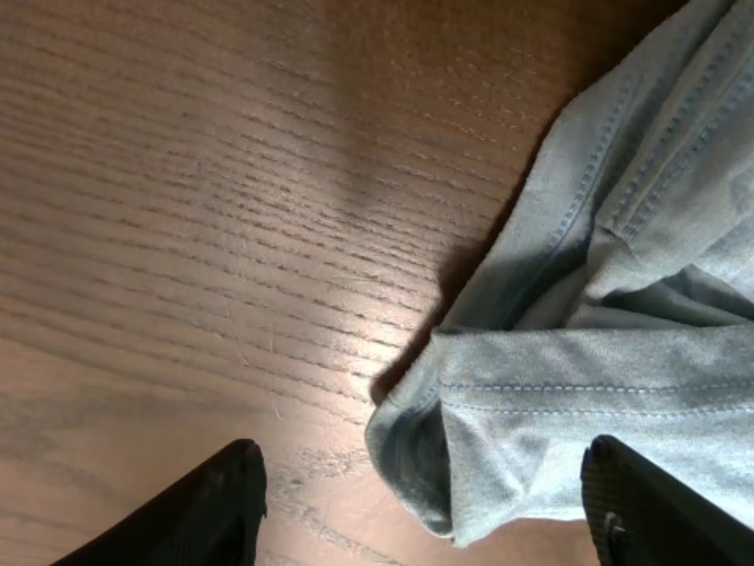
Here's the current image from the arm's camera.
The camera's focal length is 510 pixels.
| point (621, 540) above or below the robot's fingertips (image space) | below |
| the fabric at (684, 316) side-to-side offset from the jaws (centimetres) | right: 7 |
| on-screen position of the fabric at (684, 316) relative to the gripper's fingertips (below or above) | above |
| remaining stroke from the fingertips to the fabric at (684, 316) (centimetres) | 5 |
